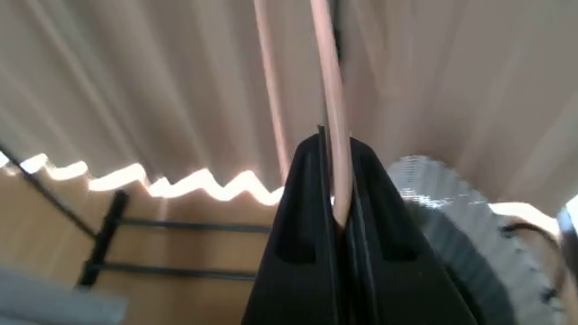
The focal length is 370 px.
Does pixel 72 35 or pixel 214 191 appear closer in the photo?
pixel 72 35

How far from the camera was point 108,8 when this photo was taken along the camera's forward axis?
2.756ft

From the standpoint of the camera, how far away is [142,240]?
1.28 meters

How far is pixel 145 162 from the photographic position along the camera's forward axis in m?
1.35

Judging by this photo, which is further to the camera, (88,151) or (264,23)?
(88,151)

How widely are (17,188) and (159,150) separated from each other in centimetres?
60.2

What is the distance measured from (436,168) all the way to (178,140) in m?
0.83

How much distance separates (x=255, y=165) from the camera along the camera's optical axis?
136.7 cm

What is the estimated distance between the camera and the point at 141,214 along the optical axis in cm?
133.7

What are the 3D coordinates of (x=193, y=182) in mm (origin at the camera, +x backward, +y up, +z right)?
(-1397, -78, -361)

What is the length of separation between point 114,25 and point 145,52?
0.09m

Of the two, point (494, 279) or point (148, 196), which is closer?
point (494, 279)

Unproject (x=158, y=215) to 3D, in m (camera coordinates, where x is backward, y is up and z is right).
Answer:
(-1.331, -0.192, -0.470)

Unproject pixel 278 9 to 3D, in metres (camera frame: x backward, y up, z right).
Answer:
(-0.838, 0.352, -0.023)

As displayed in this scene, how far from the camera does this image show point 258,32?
2.905ft

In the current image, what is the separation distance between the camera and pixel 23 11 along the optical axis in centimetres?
83.9

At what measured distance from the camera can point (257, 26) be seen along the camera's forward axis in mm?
874

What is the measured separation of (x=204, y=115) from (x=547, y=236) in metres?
1.22

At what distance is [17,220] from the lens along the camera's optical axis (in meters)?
1.35

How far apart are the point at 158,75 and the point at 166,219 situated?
0.55m

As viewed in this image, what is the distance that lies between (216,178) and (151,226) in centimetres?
28.4
